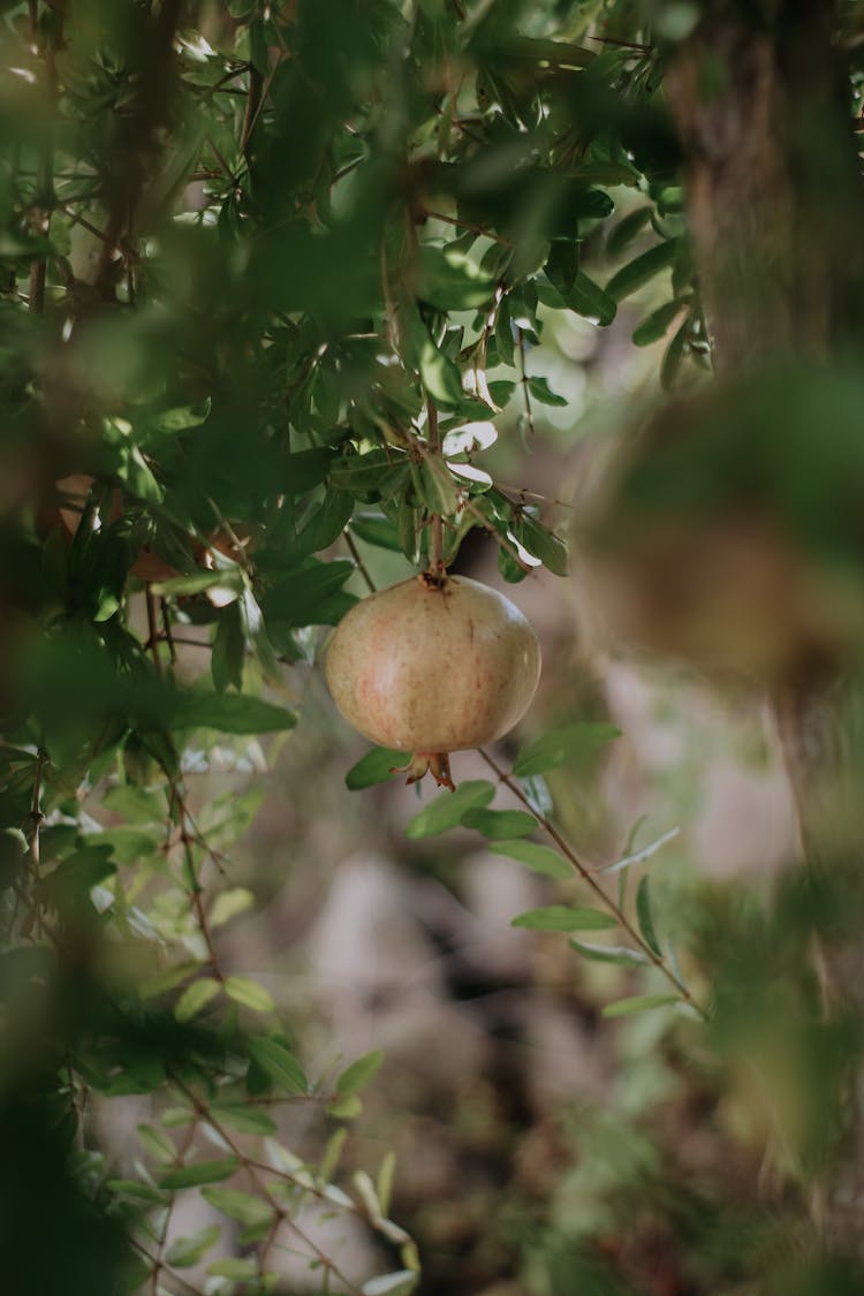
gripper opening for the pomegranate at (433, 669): 3 inches
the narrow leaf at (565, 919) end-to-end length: 2 inches
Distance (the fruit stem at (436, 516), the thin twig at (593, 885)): 7 inches
